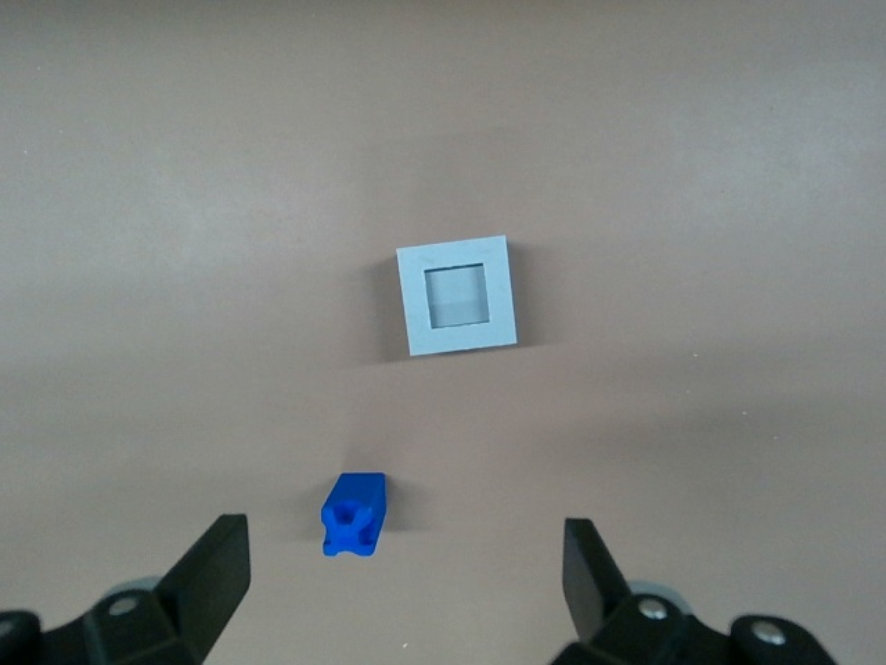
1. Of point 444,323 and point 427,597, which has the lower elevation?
Point 427,597 is lower.
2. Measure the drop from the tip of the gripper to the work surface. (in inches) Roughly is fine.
The tips are 15 inches up.
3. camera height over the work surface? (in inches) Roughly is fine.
It's 21 inches up.
